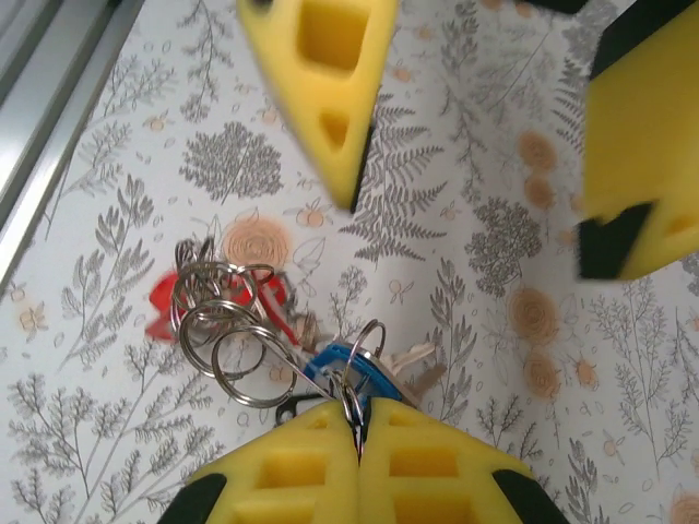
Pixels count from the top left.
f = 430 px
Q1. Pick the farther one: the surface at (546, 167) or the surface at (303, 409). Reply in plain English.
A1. In this photo, of the surface at (546, 167) and the surface at (303, 409), the more distant one is the surface at (546, 167).

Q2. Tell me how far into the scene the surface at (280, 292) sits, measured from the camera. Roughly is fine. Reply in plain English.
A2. The depth at the surface at (280, 292) is 25 cm.

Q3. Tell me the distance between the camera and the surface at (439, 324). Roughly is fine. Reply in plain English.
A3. The distance between the camera and the surface at (439, 324) comes out to 27 cm.

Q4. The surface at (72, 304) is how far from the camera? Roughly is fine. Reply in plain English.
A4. From the lens, the surface at (72, 304) is about 22 cm away.

